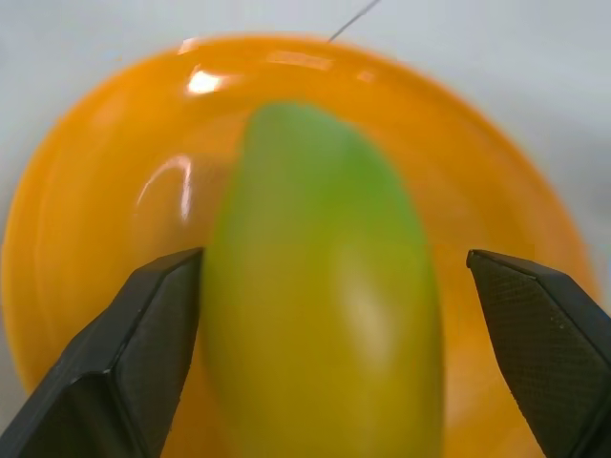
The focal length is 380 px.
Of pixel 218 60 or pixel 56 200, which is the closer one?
pixel 56 200

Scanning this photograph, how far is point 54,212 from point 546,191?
0.634 feet

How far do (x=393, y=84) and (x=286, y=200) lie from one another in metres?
0.128

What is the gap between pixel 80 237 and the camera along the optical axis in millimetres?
115

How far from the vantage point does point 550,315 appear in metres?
0.070

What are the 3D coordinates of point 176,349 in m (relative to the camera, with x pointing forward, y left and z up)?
(0.075, 0.026, -0.024)

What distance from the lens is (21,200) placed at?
10.3 centimetres

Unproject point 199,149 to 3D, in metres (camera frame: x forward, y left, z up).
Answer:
(0.147, 0.042, 0.032)

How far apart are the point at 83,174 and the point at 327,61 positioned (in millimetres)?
113

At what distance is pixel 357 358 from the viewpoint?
0.068m

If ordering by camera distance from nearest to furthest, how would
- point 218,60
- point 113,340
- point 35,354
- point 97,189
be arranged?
point 113,340, point 35,354, point 97,189, point 218,60

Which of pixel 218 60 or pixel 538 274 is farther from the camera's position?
pixel 218 60

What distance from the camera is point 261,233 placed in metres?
0.073

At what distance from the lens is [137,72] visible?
0.140m

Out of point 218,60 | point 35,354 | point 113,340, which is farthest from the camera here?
point 218,60

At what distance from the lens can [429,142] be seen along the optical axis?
0.176m

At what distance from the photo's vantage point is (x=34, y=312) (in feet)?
0.318

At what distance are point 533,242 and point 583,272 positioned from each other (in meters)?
0.022

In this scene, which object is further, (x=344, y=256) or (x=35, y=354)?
(x=35, y=354)

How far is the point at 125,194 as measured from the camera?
130mm

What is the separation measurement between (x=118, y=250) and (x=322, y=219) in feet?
0.263

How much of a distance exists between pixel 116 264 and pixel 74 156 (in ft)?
0.122

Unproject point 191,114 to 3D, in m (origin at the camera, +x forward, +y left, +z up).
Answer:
(0.149, 0.045, 0.046)
